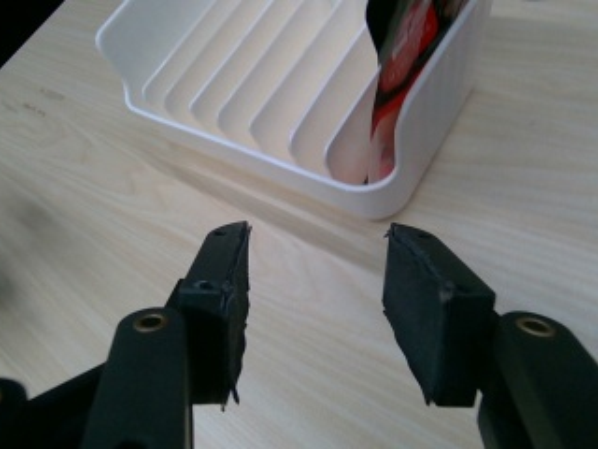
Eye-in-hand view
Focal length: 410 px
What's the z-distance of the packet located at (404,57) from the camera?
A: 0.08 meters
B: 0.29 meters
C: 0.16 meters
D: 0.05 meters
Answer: C
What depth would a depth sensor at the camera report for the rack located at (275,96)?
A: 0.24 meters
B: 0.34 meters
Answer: A
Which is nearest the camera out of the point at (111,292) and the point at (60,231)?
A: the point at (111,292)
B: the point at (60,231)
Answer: A
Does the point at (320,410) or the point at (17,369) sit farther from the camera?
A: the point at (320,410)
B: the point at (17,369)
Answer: B
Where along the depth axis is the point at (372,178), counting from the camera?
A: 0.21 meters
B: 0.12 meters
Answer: A
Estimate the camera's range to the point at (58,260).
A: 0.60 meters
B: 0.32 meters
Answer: B
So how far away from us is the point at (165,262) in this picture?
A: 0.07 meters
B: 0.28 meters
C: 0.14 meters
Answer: B
